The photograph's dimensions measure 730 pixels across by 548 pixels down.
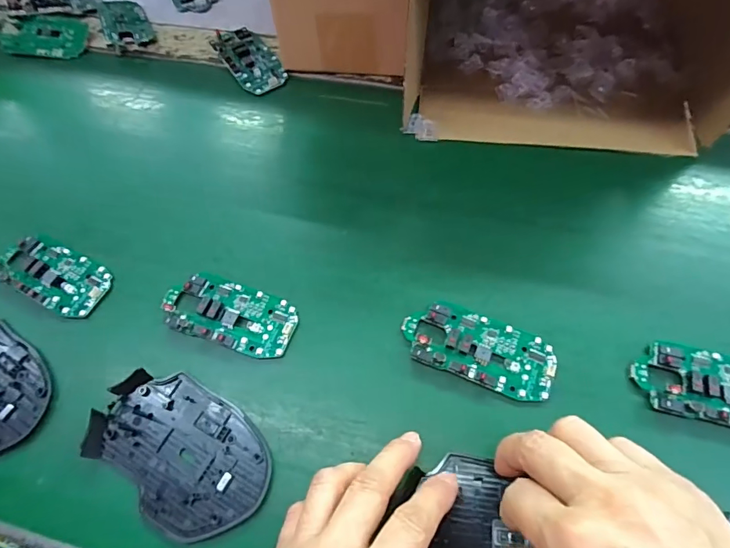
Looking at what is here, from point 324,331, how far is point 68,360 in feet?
0.59

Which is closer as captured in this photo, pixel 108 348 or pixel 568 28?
pixel 108 348

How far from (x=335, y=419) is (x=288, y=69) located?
1.031 ft

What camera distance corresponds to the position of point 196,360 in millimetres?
297

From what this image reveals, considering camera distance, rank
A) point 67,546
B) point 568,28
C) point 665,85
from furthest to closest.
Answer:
1. point 568,28
2. point 665,85
3. point 67,546

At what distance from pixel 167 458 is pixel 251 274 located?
0.429 ft

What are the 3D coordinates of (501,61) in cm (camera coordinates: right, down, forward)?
(12.1, -18.9, 38.8)

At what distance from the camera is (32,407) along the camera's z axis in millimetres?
291

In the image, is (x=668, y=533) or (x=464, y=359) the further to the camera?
(x=464, y=359)

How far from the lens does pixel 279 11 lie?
0.36 meters

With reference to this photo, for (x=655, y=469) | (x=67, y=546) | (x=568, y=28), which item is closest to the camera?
(x=655, y=469)

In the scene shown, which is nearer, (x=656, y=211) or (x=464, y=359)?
(x=464, y=359)

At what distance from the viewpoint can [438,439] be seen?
26.6 cm

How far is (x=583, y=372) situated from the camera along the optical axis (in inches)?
10.86

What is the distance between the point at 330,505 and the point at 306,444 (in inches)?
2.37

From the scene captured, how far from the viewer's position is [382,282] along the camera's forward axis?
31.8 centimetres

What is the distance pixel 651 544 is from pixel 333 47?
393 mm

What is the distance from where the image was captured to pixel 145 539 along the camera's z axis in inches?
9.93

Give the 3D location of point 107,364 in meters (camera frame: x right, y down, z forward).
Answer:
(-0.179, 0.063, 0.302)

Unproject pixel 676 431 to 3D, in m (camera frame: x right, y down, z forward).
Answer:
(0.186, 0.094, 0.259)

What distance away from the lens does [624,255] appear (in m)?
0.31

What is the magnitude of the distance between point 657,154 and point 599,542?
0.31 meters

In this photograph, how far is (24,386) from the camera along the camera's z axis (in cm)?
29.6
